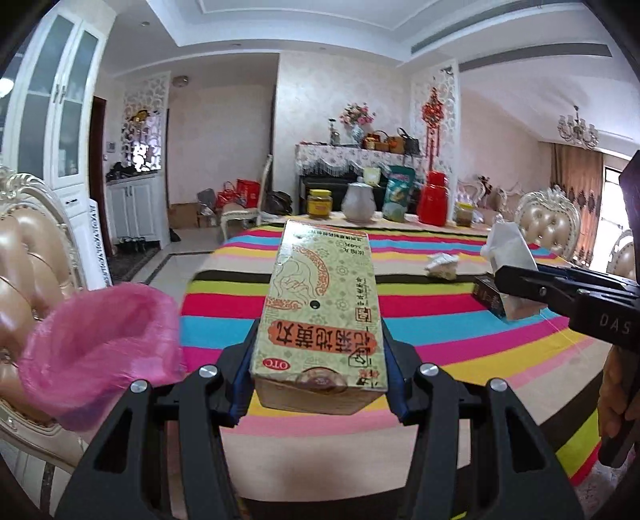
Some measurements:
Operator: how far away is the surface at (x=121, y=189) from the camera in this shot
I need it in m. Number only.
Robot: 2.29
Operator: how far away is the surface at (x=267, y=219) from the camera in this shot
I need it in m. Number only.
Robot: 2.55
Operator: how far away is the surface at (x=304, y=196) from the camera in this shot
I need it in m. Number only.
Robot: 2.44
Operator: how far away is the surface at (x=158, y=381) from the camera in this shot
I need it in m. Number only.
Robot: 0.16
Operator: how far away is the surface at (x=502, y=111) from the camera in this shot
I need it in m. Number only.
Robot: 2.83
Operator: how far away is the surface at (x=182, y=220) from the camera in this shot
I need it in m. Number only.
Robot: 3.60
Operator: If I'm looking through this camera, how far away is the surface at (x=459, y=386), in m? Number only.
Robot: 0.07
Operator: I'm wondering how far the surface at (x=267, y=219) is from the surface at (x=502, y=111). I need it in m. Number only.
Robot: 4.43
